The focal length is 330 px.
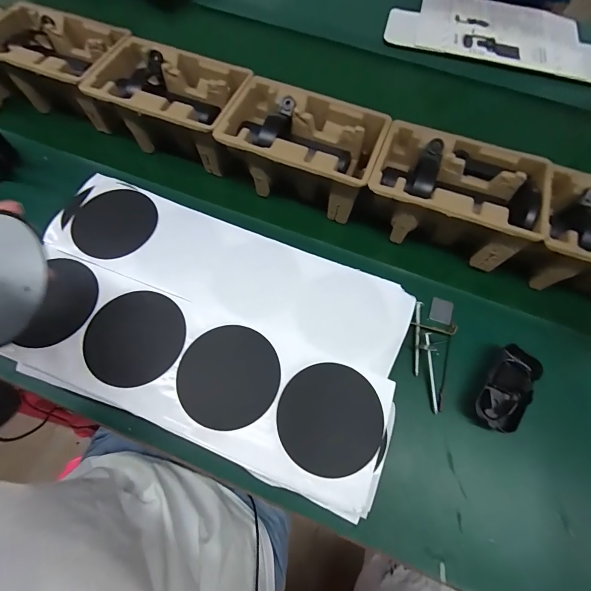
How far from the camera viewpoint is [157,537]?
1.222 feet

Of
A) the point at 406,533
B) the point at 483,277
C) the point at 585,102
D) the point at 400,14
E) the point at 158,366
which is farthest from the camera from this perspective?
the point at 400,14

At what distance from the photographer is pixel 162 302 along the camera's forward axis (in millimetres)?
336

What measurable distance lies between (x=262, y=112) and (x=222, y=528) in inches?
23.99

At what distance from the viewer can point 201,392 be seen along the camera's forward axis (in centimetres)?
30.0

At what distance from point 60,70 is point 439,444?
0.748 metres

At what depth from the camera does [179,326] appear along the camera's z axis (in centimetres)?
32.7

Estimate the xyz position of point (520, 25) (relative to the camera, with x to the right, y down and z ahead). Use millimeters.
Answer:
(503, -604, 732)

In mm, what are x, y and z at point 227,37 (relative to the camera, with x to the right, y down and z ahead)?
(-172, -648, 821)

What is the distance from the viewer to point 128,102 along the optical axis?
18.73 inches

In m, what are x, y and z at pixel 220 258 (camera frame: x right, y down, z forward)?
(-0.083, -0.042, 0.364)

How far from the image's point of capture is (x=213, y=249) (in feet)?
1.210

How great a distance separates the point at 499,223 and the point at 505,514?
0.336m

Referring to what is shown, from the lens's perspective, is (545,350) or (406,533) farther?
(545,350)

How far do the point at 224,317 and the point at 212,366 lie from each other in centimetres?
5.1

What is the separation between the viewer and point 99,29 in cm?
54.2

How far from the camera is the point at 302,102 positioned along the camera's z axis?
0.499 m

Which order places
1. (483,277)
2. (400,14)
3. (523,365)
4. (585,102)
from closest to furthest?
(523,365), (483,277), (585,102), (400,14)

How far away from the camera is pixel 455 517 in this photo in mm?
366

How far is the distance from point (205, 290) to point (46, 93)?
51.3 centimetres

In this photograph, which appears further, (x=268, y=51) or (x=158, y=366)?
(x=268, y=51)

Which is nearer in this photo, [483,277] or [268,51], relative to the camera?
[483,277]
